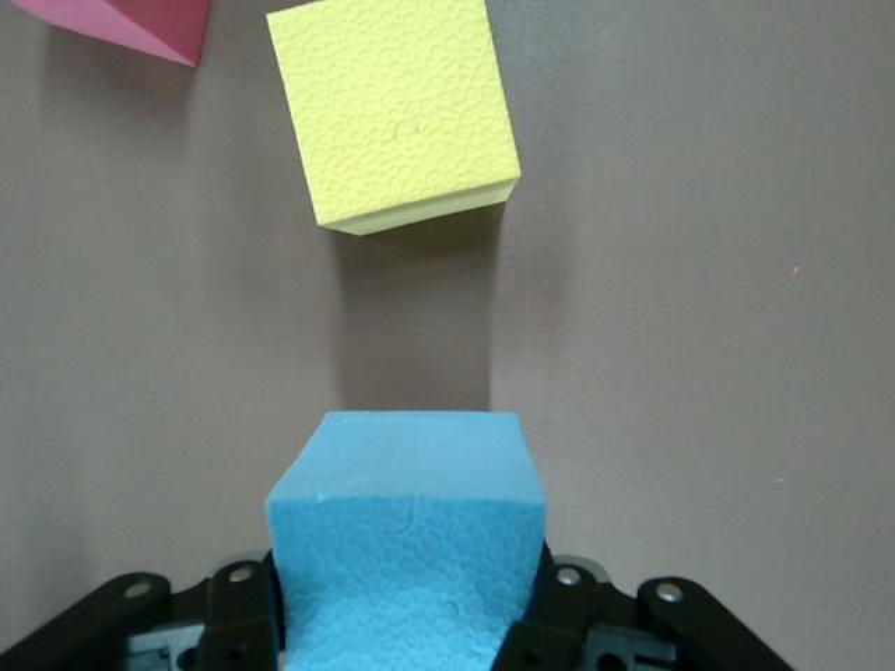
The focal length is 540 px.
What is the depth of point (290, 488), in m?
0.12
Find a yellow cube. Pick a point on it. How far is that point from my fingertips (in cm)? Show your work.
Where the fingertips would meet: pixel (417, 546), depth ≈ 16.4 cm
Yellow cube: pixel (395, 112), depth ≈ 15.2 cm
Forward = object depth − fingertip depth = 15.2 − 16.4 = -1.2 cm
Right of the fingertips ≈ -0.6 cm
Down from the fingertips ≈ -12.7 cm
Straight-line distance = √(forward² + right² + down²) = √((-1.2)² + (-0.6)² + (-12.7)²) = 12.8 cm
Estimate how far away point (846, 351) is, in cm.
22.1
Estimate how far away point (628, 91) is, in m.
0.21
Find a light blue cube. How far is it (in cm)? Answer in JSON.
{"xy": [406, 538], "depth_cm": 11.3}
